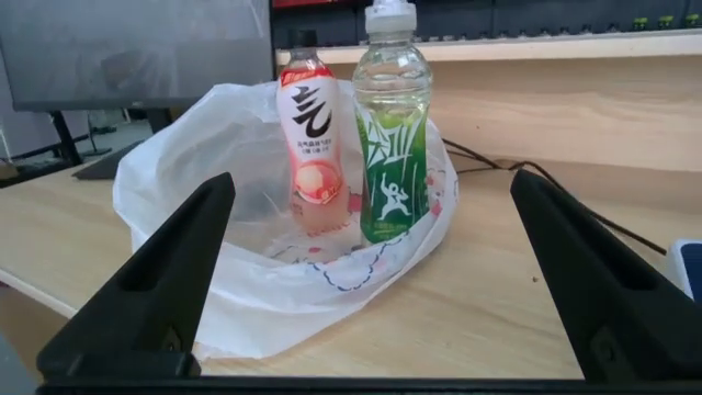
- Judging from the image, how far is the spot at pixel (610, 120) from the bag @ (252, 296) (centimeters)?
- around 53.6 centimeters
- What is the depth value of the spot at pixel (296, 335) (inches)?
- around 10.0 inches
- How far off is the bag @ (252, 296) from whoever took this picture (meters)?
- around 0.283 meters
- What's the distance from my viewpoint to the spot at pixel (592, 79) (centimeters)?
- around 49.3 centimeters
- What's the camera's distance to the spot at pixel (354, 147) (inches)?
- around 17.3 inches
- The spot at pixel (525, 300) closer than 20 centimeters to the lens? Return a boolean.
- false
